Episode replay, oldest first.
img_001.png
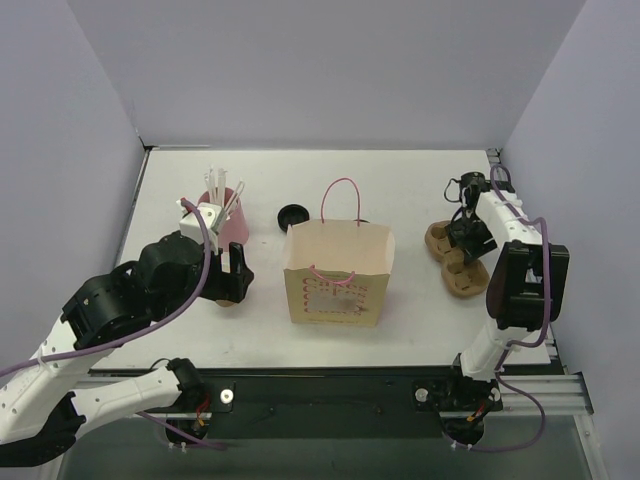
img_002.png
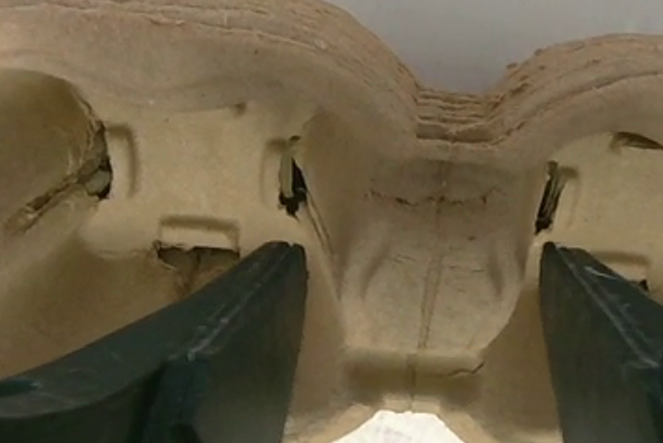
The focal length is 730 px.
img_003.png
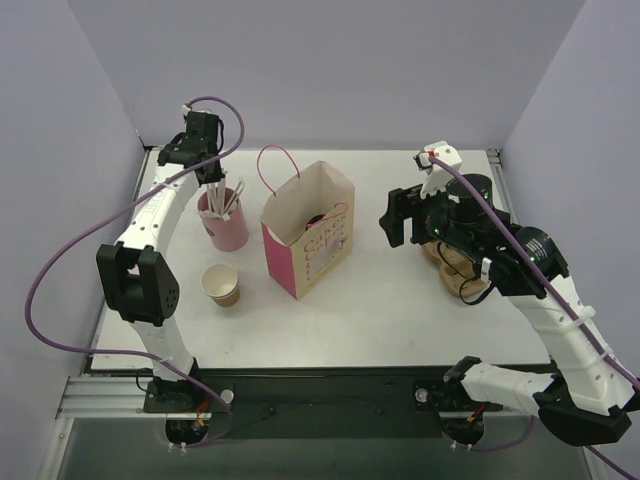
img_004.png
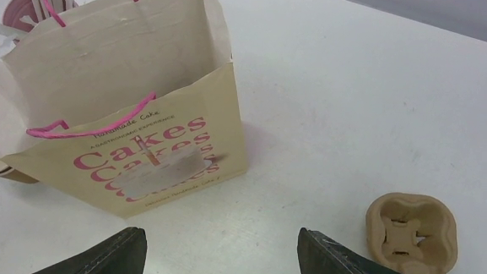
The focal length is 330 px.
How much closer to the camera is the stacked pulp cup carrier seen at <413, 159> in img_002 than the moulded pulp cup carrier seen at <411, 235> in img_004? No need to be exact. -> 32 cm
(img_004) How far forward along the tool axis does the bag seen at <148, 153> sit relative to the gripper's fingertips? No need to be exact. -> About 16 cm
